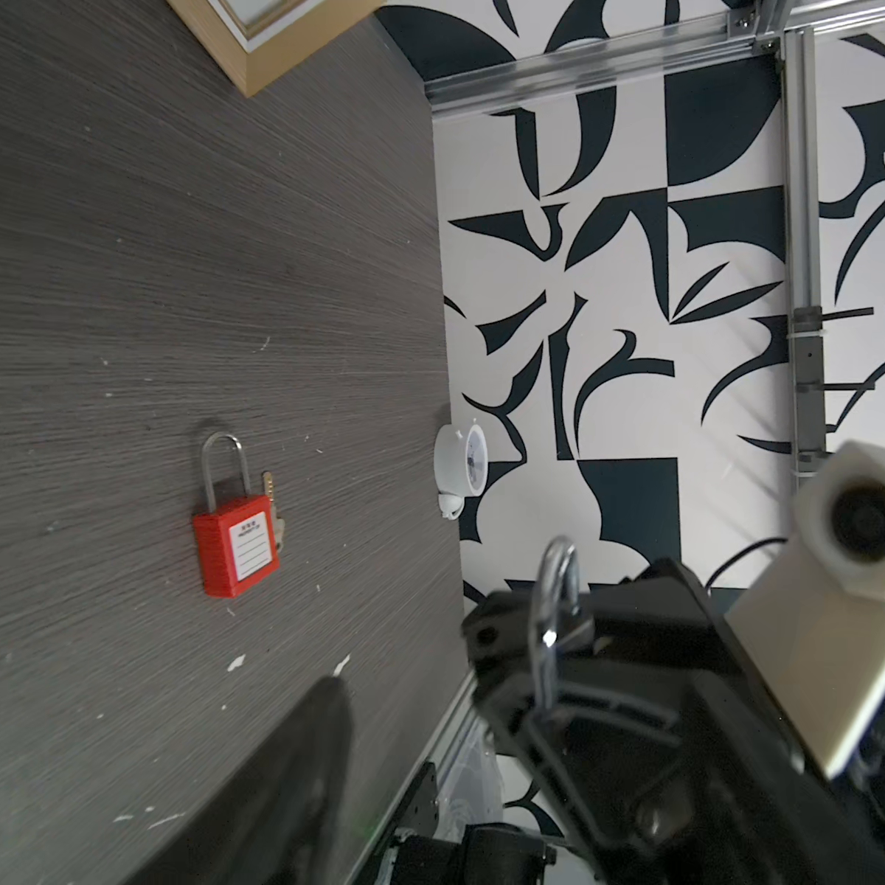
1. sideways move needed to align with the red padlock? I need it in cm.
left 15.4
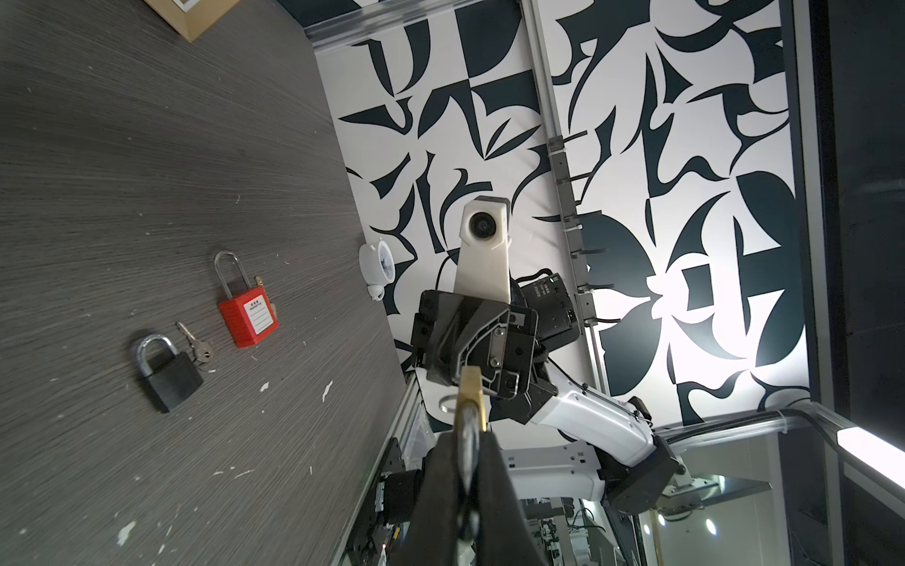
2. sideways move needed to align with the black padlock at x=174, y=382? I need it in cm.
left 21.0
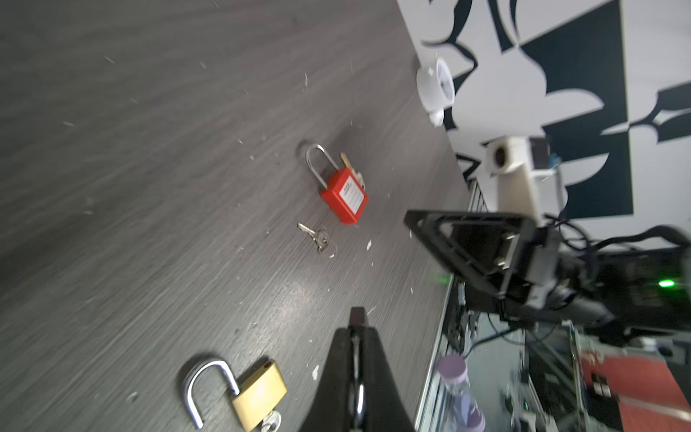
3. sideways move needed to align with the shackle at x=212, y=360? I need it in cm.
left 9.4
